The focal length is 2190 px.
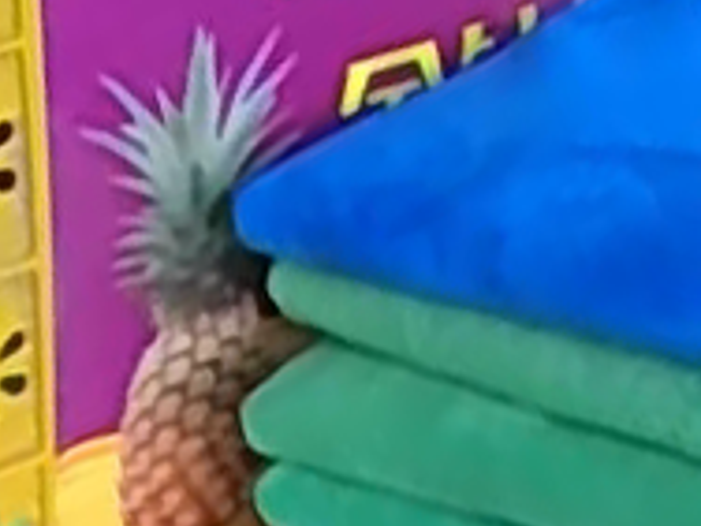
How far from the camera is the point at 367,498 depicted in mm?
539

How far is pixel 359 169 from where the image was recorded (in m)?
0.523

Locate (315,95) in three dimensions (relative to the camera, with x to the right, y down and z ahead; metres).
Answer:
(-0.010, -0.047, 0.615)

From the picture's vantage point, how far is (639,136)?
1.640 feet

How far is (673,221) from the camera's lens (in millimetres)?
474

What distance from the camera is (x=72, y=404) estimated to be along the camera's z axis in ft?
1.933

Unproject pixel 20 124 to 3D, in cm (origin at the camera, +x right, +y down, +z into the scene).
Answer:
(-8.3, -3.5, 54.8)

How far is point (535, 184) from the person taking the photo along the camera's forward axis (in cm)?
49.9

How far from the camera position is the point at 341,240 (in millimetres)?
520

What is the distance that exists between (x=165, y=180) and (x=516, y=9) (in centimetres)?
13.3

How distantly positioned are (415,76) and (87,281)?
0.119m

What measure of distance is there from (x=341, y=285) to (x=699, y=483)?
0.347 feet

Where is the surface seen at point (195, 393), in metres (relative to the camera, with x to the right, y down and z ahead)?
(-0.044, 0.037, 0.624)

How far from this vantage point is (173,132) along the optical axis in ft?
1.886

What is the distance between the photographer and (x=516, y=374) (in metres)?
0.506
